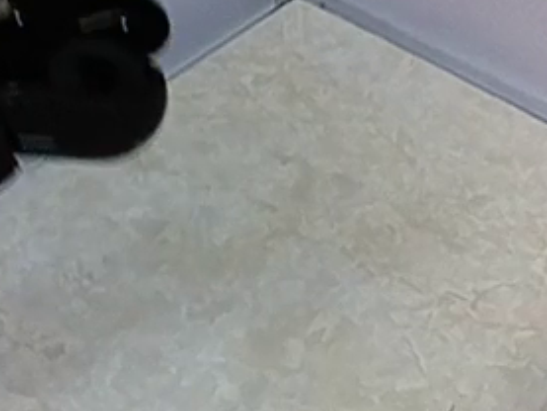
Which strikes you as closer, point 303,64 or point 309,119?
point 309,119

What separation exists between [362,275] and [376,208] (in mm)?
68

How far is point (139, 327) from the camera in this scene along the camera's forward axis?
1.703 feet

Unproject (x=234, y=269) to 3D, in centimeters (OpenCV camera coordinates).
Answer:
(-3.2, 5.2, 54.8)

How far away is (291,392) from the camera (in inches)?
18.80

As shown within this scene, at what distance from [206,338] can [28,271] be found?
6.82 inches

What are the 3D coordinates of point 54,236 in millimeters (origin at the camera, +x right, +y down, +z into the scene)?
(-195, 30, 582)

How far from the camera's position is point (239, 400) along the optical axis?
1.564 feet

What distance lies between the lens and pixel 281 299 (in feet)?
1.731

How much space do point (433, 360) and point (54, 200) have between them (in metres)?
0.365

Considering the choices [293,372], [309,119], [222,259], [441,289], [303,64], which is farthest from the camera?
[303,64]

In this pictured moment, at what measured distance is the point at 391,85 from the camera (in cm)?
67.0

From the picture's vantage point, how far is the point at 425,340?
0.493 metres

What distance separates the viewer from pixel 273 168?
2.012 ft

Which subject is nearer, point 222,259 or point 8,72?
point 8,72

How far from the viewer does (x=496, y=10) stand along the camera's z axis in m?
0.625

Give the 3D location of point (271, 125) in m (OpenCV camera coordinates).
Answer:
(-0.002, -0.077, 0.648)

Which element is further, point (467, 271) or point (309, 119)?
point (309, 119)

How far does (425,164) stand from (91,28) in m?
0.469

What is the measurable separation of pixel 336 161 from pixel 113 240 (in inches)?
8.33

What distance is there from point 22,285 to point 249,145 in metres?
0.245

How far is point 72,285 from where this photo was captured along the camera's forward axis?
1.794 feet

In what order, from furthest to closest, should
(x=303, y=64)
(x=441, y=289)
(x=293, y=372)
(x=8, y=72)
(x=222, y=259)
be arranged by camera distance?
(x=303, y=64), (x=222, y=259), (x=441, y=289), (x=293, y=372), (x=8, y=72)
